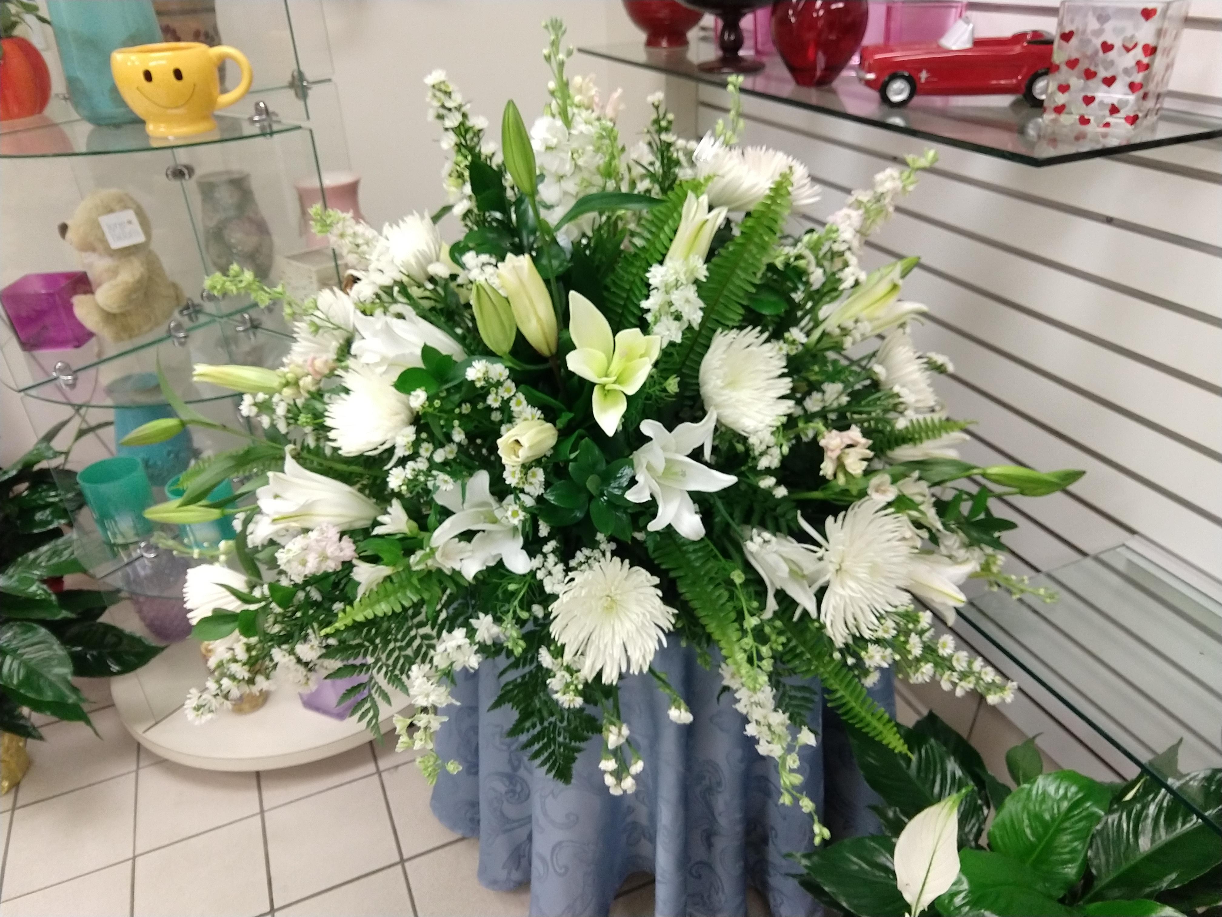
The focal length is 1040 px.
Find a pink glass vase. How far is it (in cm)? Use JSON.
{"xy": [335, 199], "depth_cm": 135.2}
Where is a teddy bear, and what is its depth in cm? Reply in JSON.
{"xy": [119, 268], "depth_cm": 121.0}
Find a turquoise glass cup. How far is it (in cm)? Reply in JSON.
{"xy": [119, 498], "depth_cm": 131.2}
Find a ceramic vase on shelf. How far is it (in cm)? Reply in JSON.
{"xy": [234, 223], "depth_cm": 132.7}
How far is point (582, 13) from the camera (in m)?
1.505
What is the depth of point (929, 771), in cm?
97.8
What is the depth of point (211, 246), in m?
1.325
